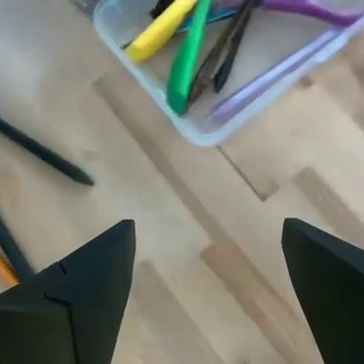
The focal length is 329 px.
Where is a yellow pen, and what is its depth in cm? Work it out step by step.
Pixel: (158, 29)
Edges: (153, 20), (170, 37)
Apparent size = sqrt((170 - 153)^2 + (37 - 20)^2) = 24 px
Actual size ≈ 1.7 cm
Depth = focal length * actual size / apparent size = 329 * 1.7 / 24 = 23.3 cm
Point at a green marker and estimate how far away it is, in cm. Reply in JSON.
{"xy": [187, 56], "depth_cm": 21.8}
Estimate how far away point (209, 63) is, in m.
0.24
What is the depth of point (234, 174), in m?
0.23
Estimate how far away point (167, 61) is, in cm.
25.2
